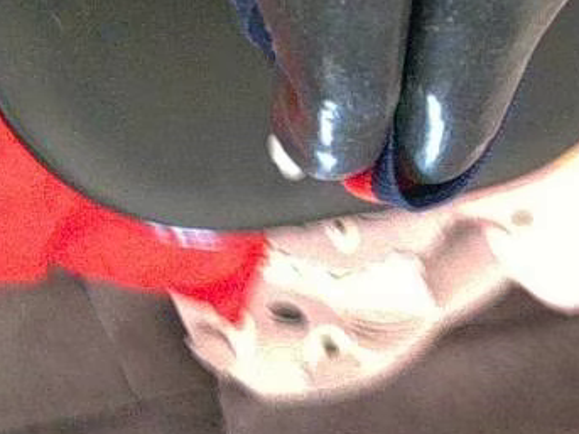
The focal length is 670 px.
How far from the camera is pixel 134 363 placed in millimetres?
903

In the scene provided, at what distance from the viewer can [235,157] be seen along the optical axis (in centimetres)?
35.7

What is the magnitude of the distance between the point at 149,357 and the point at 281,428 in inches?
7.68

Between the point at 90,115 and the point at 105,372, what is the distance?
62.3 centimetres

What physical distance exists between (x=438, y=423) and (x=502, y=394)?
10.9 centimetres

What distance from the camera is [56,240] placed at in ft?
2.484

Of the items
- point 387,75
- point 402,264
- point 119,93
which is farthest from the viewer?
point 402,264

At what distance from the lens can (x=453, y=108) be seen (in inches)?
2.78

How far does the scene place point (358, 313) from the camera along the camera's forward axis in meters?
0.785

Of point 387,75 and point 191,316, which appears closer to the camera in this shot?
point 387,75

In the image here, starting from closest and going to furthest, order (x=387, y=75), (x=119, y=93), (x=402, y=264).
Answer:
(x=387, y=75)
(x=119, y=93)
(x=402, y=264)

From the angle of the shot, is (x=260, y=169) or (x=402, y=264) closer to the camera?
(x=260, y=169)

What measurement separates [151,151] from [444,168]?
280 millimetres

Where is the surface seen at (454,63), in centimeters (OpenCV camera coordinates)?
(1.6, -1.5, 6.5)

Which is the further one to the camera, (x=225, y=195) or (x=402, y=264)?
(x=402, y=264)

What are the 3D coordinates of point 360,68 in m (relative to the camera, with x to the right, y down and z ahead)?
(0.007, -0.015, 0.065)

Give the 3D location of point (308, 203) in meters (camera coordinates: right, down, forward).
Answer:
(0.011, -0.008, 0.368)

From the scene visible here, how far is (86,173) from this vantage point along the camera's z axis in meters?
0.341

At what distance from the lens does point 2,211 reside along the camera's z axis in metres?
0.683

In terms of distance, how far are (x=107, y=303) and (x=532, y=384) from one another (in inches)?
24.00

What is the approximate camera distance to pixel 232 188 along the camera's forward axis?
1.174 ft

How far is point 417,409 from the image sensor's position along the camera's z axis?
0.928 metres
